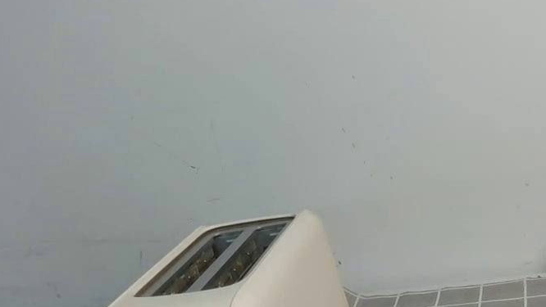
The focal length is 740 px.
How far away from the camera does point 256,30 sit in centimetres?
81.5

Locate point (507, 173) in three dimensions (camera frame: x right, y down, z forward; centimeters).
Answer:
(25.1, 2.1, 77.5)

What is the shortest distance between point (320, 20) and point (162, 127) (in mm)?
231

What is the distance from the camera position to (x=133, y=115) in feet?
2.937

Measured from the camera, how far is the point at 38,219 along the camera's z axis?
0.989 metres

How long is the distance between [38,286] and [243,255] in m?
0.487

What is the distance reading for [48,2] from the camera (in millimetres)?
883

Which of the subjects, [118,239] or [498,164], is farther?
[118,239]

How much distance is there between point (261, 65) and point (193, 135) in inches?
4.85

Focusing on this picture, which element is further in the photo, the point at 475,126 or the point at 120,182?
the point at 120,182

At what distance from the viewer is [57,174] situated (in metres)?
0.956

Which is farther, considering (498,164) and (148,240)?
(148,240)

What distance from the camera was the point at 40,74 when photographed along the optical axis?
0.916 meters

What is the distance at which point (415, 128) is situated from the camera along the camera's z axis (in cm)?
79.3

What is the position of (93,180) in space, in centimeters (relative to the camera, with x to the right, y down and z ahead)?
(-21.7, 3.4, 94.3)

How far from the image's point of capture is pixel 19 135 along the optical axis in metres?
0.955

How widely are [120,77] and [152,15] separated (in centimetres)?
8.5

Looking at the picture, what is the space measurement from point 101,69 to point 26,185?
0.644ft

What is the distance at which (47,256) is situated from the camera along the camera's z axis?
100.5 cm

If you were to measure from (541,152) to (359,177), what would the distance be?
0.201 m

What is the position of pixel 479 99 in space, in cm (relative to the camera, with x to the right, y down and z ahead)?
(21.5, -5.7, 76.1)
